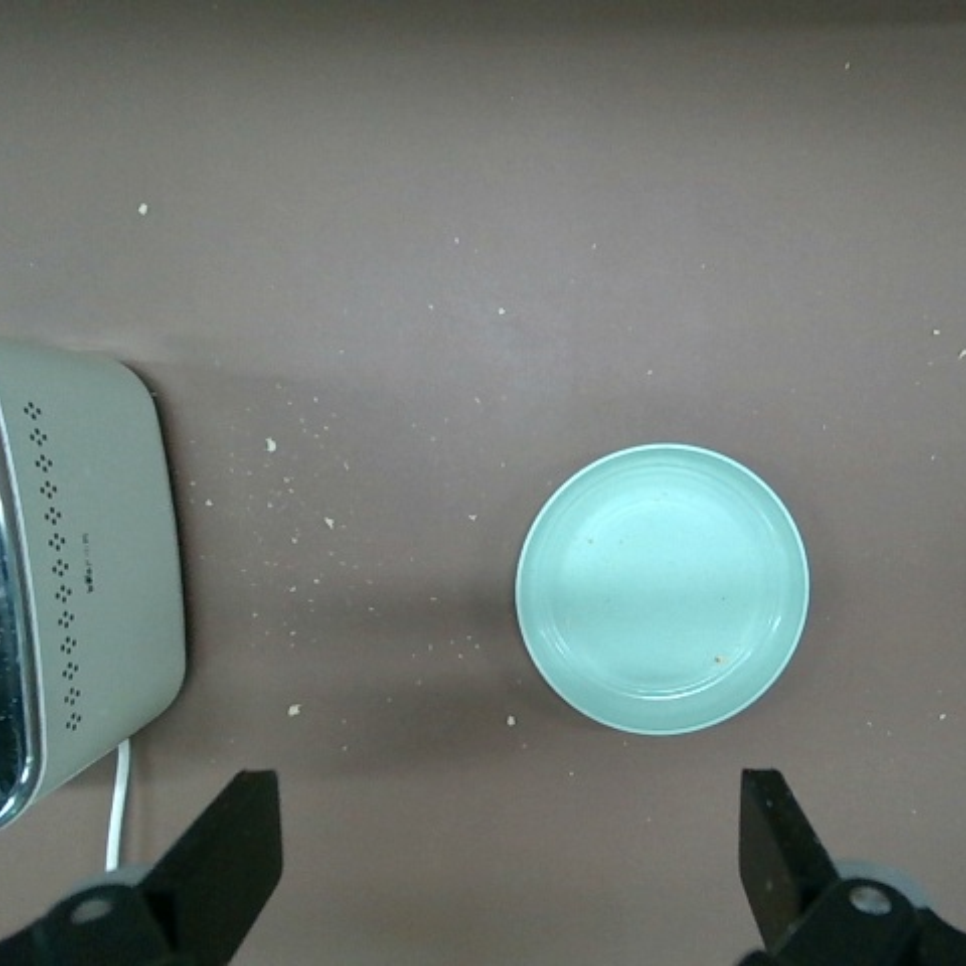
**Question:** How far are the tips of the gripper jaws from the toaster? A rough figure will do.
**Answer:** roughly 32 cm

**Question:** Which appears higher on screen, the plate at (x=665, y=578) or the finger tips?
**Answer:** the plate at (x=665, y=578)

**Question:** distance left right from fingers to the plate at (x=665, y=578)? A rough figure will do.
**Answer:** 8 cm to the right

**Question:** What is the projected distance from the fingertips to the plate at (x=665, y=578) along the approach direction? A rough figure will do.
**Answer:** roughly 38 cm

